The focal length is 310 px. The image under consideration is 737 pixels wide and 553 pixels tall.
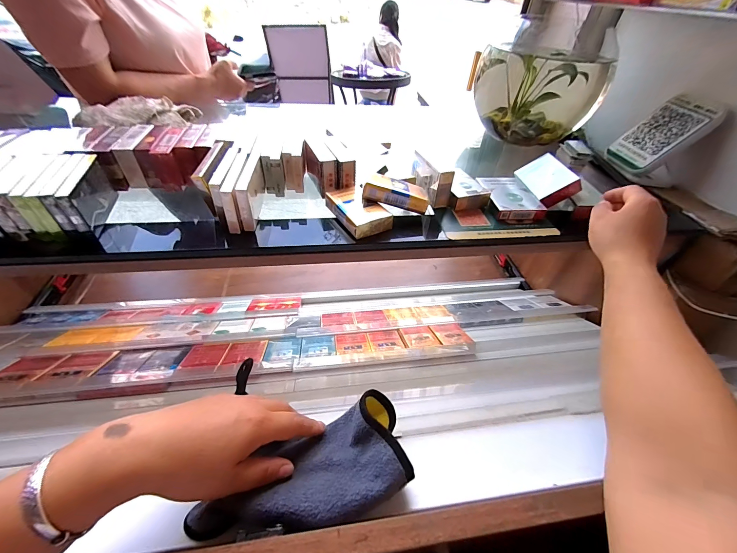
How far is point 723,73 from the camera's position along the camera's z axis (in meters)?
0.523

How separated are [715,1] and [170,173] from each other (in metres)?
0.700

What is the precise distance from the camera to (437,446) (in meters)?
0.328

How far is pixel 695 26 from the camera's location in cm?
55.8

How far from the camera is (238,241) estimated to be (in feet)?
1.260

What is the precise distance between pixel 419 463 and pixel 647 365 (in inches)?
8.38

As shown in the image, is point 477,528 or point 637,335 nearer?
point 477,528

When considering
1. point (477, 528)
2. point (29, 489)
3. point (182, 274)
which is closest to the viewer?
point (29, 489)

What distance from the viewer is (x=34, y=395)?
0.401 meters

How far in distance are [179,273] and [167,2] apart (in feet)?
2.099

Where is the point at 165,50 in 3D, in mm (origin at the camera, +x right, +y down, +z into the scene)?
(-425, -472, 653)

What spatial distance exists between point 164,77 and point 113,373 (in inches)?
24.22

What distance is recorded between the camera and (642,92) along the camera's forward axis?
65.8 centimetres

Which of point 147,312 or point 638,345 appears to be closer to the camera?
point 638,345

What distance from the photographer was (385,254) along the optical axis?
406mm

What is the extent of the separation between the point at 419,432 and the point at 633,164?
589 mm

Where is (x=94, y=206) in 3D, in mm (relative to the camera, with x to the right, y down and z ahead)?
(-314, -80, 357)

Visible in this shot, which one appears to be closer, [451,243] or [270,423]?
[270,423]

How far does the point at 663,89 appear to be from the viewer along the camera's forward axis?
617mm

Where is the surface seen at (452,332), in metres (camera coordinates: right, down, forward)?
(0.142, 0.096, 0.530)

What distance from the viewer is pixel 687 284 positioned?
498 mm

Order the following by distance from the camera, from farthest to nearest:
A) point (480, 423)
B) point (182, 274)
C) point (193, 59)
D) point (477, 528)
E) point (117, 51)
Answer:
point (182, 274)
point (193, 59)
point (117, 51)
point (480, 423)
point (477, 528)

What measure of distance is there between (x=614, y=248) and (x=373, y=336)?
352 mm
